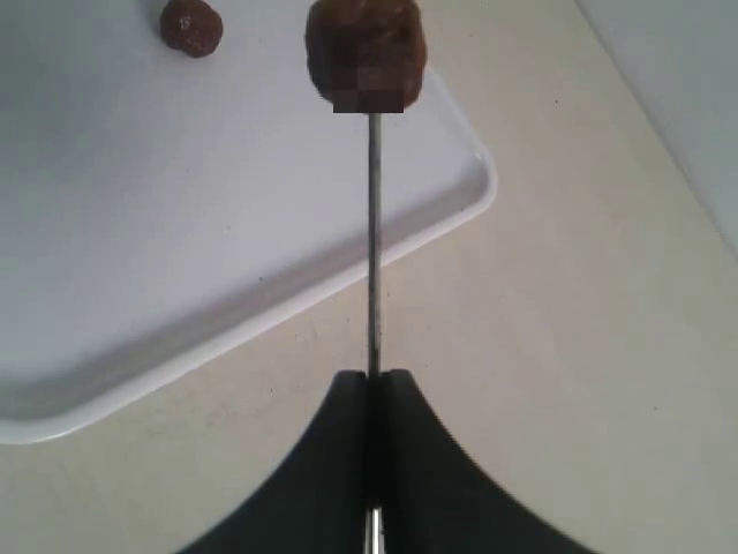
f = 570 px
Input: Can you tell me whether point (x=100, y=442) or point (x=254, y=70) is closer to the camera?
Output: point (x=100, y=442)
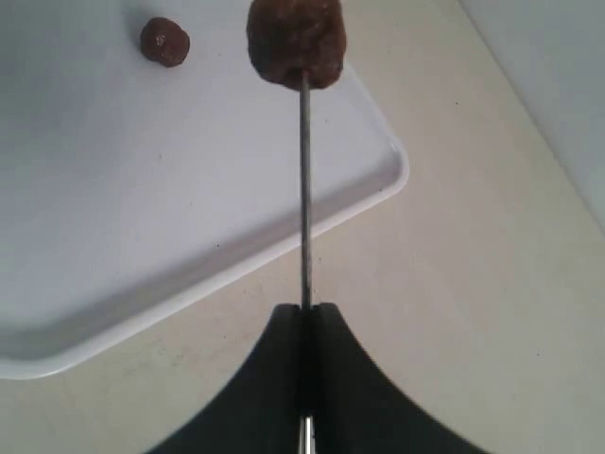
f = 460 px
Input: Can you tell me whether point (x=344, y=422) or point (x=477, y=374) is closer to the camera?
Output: point (x=344, y=422)
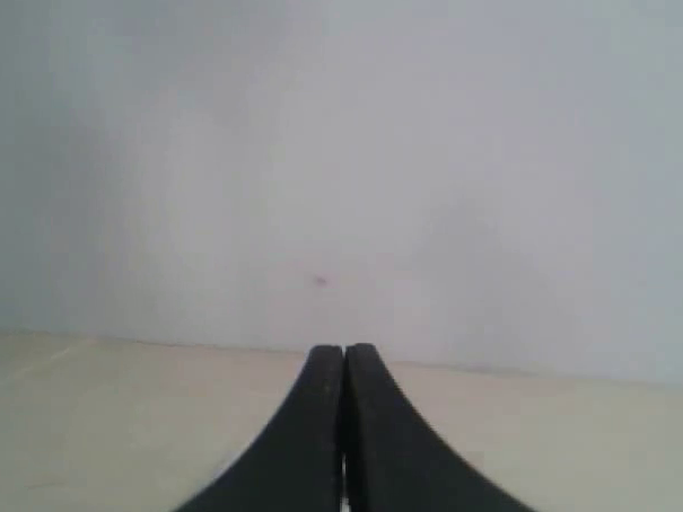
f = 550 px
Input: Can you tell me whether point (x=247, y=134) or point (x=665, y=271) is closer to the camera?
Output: point (x=665, y=271)
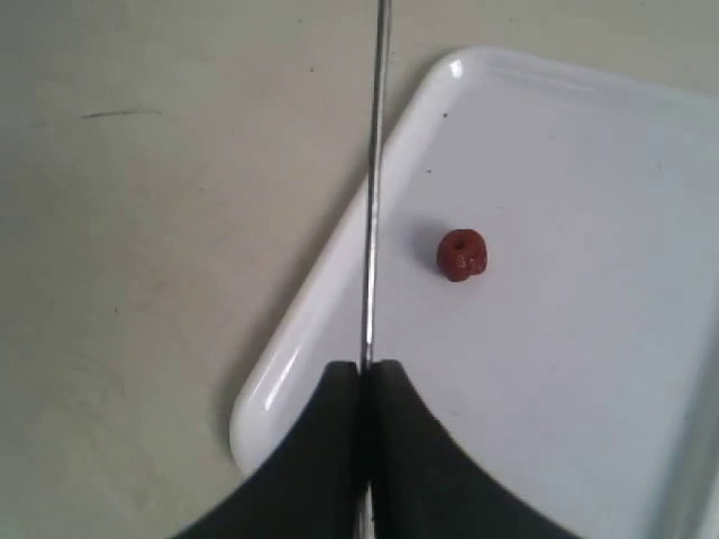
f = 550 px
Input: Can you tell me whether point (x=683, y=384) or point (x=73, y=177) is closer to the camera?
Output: point (x=683, y=384)
